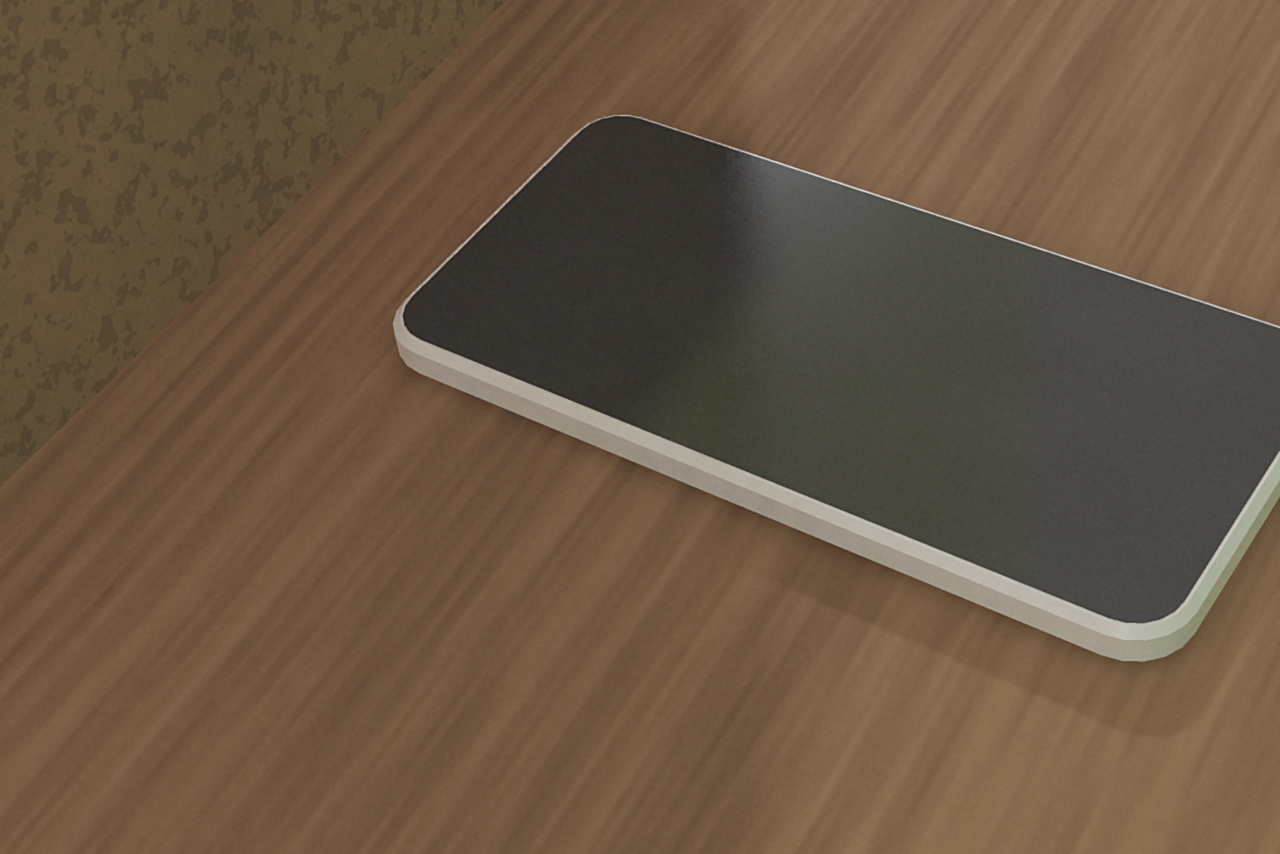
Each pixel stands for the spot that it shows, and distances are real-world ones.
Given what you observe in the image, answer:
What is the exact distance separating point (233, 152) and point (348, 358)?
47 millimetres

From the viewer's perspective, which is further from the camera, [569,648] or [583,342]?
[583,342]

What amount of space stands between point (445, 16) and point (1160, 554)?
199 mm

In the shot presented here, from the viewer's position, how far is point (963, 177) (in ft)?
1.393

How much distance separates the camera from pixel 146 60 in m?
0.392

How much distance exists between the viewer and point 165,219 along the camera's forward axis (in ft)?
1.344

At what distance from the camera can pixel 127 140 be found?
15.53 inches

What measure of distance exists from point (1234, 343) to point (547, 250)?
0.122m

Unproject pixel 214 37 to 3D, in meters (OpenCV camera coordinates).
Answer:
(-0.077, -0.070, 0.405)

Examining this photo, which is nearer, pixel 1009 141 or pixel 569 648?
pixel 569 648

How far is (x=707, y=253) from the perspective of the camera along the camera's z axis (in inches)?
15.94

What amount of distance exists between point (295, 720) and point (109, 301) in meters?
0.096

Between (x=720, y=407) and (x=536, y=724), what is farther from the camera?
(x=720, y=407)

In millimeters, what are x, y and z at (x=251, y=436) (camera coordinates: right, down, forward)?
(-68, 2, 396)

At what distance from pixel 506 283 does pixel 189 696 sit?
0.096 metres

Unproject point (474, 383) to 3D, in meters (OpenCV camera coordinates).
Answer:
(-0.029, -0.008, 0.392)

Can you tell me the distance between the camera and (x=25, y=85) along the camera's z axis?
1.211 feet

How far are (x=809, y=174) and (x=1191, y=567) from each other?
0.114 m

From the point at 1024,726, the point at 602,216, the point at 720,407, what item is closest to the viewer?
the point at 1024,726

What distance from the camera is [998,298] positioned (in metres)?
0.388

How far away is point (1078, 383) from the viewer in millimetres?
372

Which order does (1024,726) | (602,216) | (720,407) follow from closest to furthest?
(1024,726), (720,407), (602,216)

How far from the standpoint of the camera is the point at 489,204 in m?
0.435
